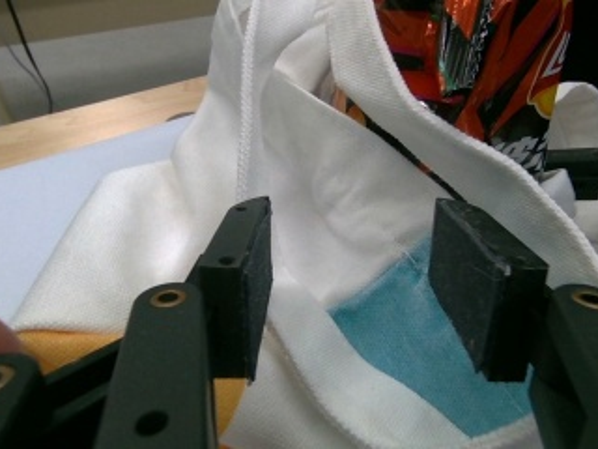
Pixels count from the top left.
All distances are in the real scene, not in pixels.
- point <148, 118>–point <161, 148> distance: 8 centimeters
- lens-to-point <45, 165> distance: 31 centimeters
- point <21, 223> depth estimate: 27 centimeters
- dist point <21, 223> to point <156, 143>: 11 centimeters
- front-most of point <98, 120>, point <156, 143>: point <156, 143>
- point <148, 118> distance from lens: 39 centimeters
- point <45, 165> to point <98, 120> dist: 9 centimeters
